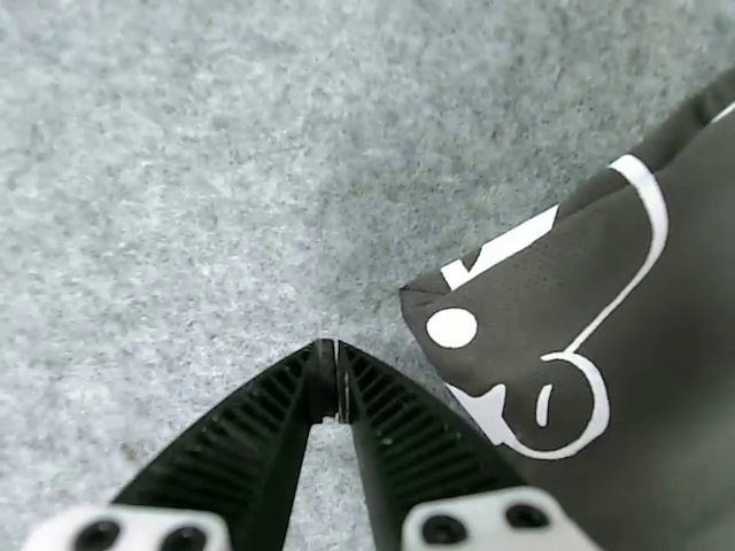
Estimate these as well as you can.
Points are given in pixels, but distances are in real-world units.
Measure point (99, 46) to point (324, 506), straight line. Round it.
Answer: The Euclidean distance from point (99, 46) to point (324, 506) measures 5in.
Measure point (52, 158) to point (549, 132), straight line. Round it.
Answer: The Euclidean distance from point (52, 158) to point (549, 132) measures 4in.
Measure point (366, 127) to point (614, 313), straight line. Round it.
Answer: The Euclidean distance from point (366, 127) to point (614, 313) measures 3in.
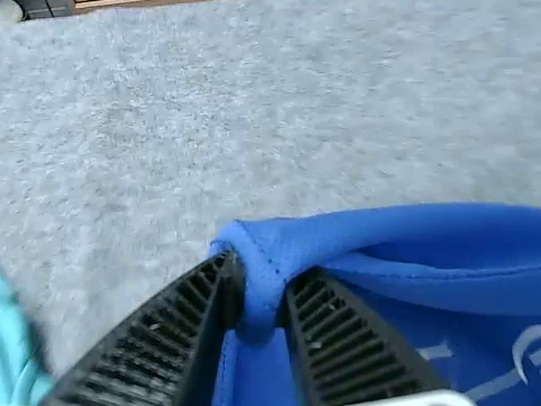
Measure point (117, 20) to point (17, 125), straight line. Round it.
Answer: The Euclidean distance from point (117, 20) to point (17, 125) measures 5in.
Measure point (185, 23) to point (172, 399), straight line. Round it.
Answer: The Euclidean distance from point (185, 23) to point (172, 399) measures 15in.
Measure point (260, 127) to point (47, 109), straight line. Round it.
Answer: The Euclidean distance from point (260, 127) to point (47, 109) measures 6in.
